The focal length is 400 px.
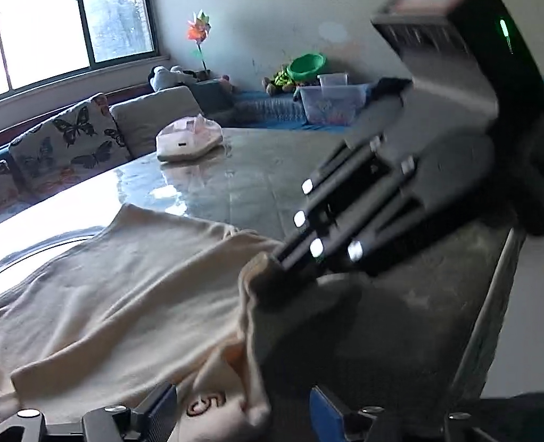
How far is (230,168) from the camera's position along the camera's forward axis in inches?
23.99

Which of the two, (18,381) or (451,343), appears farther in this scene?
(451,343)

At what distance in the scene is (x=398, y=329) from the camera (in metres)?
0.24

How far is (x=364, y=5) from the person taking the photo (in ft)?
6.97

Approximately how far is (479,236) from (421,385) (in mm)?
197

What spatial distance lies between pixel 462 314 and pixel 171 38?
3.48 m

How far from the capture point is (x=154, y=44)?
3233 millimetres

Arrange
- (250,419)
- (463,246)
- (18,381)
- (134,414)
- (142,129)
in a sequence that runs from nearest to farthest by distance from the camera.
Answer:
(134,414), (250,419), (18,381), (463,246), (142,129)

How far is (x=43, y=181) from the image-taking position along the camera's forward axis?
5.677 feet

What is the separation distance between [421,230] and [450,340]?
102mm

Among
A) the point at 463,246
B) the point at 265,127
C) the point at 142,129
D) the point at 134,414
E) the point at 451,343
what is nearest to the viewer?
the point at 134,414

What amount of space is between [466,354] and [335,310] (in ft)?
0.30

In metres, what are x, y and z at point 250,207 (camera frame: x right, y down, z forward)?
(-0.023, -0.015, 0.448)

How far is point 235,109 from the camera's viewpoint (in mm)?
2800

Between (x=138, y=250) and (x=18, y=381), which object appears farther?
(x=138, y=250)

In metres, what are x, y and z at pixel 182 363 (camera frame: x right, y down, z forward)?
(-0.048, 0.076, 0.198)

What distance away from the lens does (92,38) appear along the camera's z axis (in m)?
2.77

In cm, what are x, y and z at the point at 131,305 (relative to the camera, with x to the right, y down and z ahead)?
(-9.7, 5.6, 25.7)

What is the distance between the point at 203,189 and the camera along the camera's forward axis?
52.9cm

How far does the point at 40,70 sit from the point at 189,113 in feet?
4.25

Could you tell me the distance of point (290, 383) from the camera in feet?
0.67

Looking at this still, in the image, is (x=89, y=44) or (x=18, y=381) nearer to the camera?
(x=18, y=381)

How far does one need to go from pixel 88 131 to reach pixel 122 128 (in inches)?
9.52
